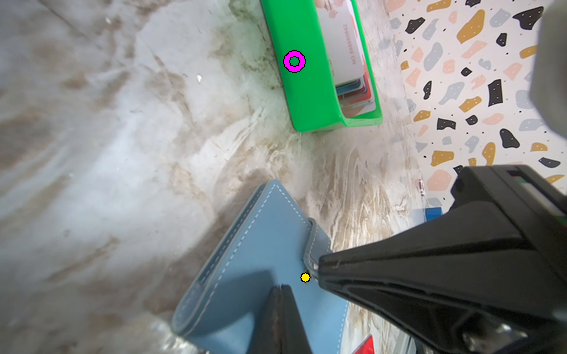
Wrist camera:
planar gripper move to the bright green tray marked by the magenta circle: Right by 1 cm and up by 10 cm
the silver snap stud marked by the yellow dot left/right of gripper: Right
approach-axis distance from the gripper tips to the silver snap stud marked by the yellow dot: 1 cm
